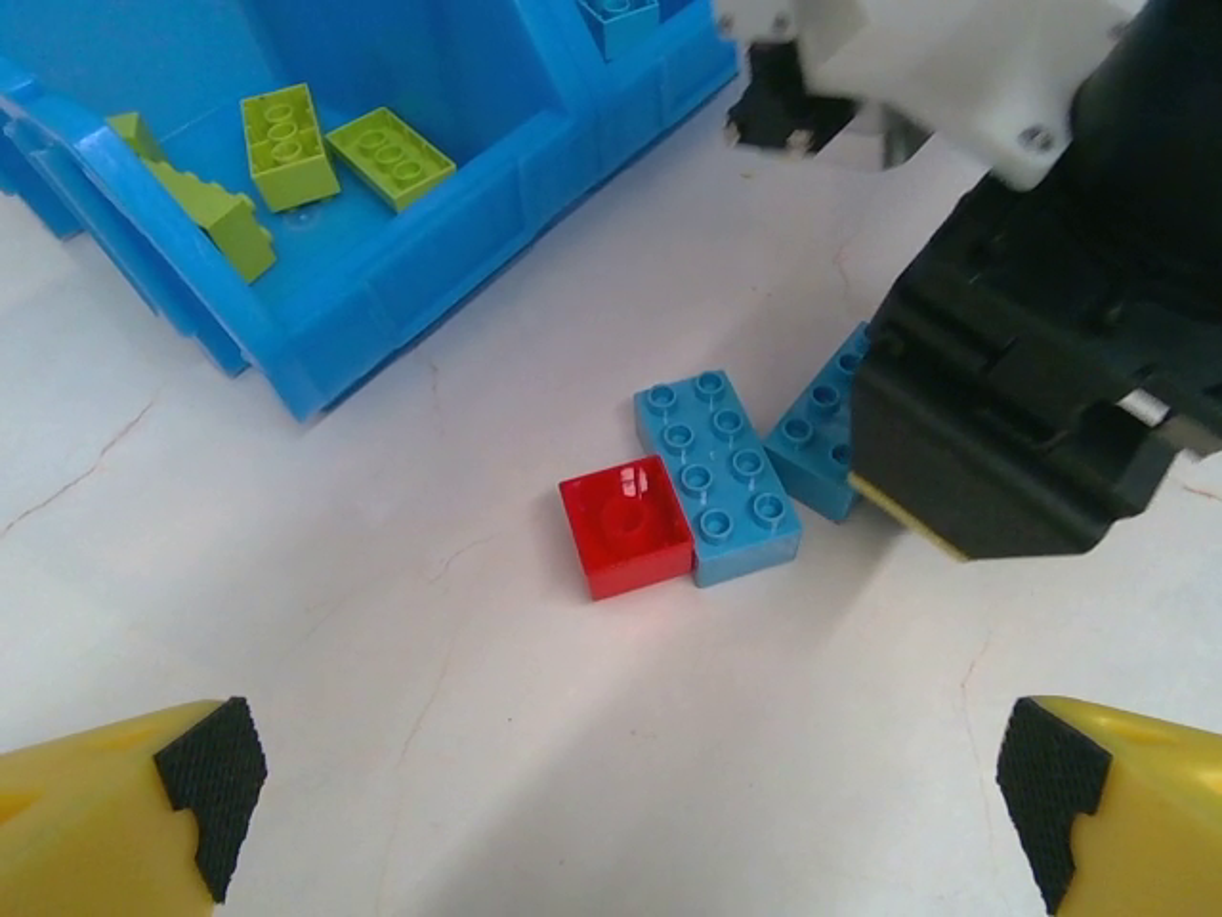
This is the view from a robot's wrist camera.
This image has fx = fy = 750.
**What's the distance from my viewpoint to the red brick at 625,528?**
0.213 m

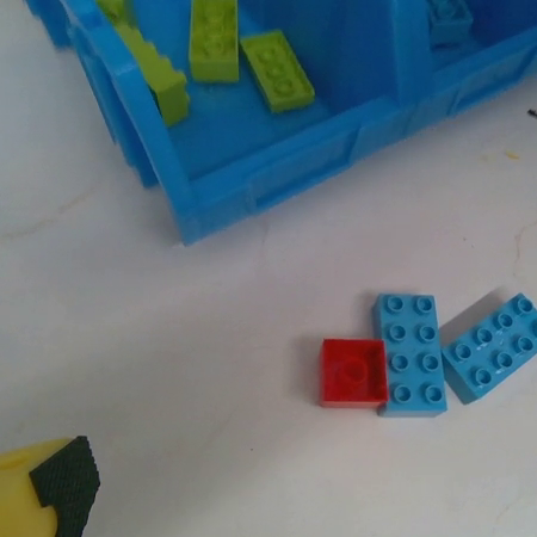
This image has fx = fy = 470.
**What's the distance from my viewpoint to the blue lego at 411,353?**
0.244 m

